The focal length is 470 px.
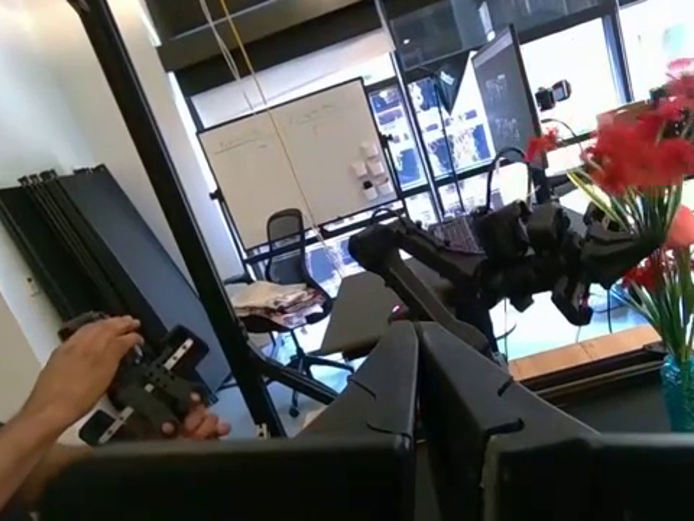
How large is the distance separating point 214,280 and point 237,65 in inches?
125.56

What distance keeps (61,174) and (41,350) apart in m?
1.137

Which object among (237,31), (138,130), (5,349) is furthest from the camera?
(237,31)

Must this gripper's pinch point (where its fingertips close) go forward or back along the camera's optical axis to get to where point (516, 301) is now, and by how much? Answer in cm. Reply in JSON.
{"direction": "forward", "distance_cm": 53.4}

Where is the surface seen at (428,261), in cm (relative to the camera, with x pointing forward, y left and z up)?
(74.8, -13.3, -0.1)

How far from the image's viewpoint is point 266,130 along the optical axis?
3.290 m

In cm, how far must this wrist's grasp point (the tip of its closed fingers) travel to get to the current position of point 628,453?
7.4

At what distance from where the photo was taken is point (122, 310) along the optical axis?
3099 mm

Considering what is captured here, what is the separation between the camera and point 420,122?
3.437m

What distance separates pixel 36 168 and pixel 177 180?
116.10 inches

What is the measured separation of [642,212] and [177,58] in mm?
3761

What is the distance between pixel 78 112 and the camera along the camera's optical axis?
3.531m

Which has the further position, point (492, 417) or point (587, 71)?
point (587, 71)

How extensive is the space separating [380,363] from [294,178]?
10.815ft

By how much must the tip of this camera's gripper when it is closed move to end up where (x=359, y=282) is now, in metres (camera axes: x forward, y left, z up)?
(1.532, -0.029, -0.059)

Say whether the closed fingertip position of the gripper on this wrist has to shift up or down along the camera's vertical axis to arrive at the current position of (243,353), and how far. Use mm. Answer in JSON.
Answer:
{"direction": "down", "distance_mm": 139}

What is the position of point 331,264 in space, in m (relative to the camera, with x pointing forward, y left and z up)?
(3.347, 0.097, -0.025)

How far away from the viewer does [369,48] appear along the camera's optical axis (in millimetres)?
3464

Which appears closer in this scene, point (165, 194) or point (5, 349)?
point (165, 194)

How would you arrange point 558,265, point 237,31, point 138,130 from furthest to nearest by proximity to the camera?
point 237,31
point 138,130
point 558,265

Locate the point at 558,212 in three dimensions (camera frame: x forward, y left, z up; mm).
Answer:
(558, -260, 59)

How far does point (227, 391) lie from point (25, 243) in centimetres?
153.9

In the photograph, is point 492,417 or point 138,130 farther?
point 138,130

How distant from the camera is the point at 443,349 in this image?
0.087 meters

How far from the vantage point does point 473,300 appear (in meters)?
0.688

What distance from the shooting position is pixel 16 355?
104.33 inches

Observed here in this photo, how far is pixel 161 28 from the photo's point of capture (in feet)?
11.703
